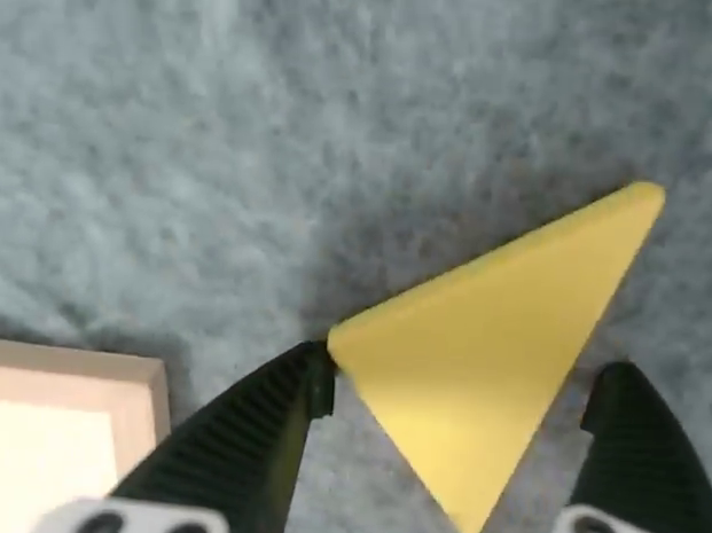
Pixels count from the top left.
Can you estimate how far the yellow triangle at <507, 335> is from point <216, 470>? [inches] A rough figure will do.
From point <216, 470> to the yellow triangle at <507, 335> it is 2 inches.
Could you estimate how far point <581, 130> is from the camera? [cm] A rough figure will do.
Looking through the camera, point <581, 130> is about 9 centimetres away.
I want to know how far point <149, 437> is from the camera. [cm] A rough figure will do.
From the lens, point <149, 437> is about 11 centimetres away.
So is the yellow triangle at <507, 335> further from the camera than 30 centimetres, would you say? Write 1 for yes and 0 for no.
0
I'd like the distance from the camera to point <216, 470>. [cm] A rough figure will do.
The range from the camera to point <216, 470> is 8 centimetres.
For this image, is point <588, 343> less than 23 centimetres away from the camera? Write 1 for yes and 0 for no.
1
